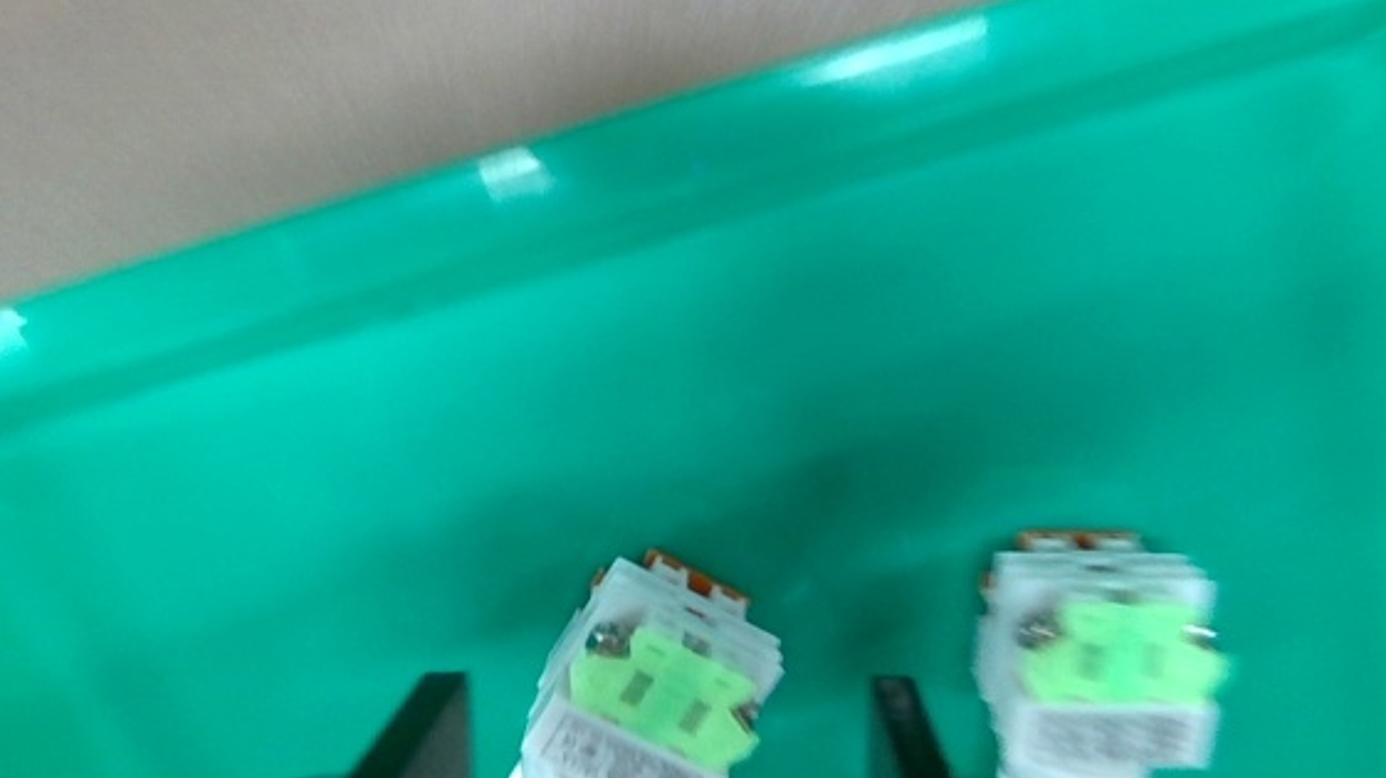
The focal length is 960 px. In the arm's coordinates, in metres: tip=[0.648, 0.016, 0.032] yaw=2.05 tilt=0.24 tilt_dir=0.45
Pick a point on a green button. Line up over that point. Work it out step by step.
Green button: at (646, 707)
Spot straight below the gripper: (669, 718)
Gap right in the image ~ -0.004 m
Gap up in the image ~ 0.004 m
Image right, in the arm's axes = (cos(yaw), sin(yaw)) = (cos(2.05), sin(2.05)) = (-0.461, 0.887)
Image up, in the arm's axes = (-sin(yaw), cos(yaw)) = (-0.887, -0.461)
Move = gap right * image right + gap up * image up = -0.004 * (-0.461, 0.887) + 0.004 * (-0.887, -0.461) = (-0.002, -0.005) m
Target = tip + move = (0.648, 0.016) + (-0.002, -0.005) = (0.646, 0.011) m
Distance to move = sqrt((-0.002)**2 + (-0.005)**2) = 0.005 m
Lined up already (within 0.02 m)? 0.005 < 0.02, so yes
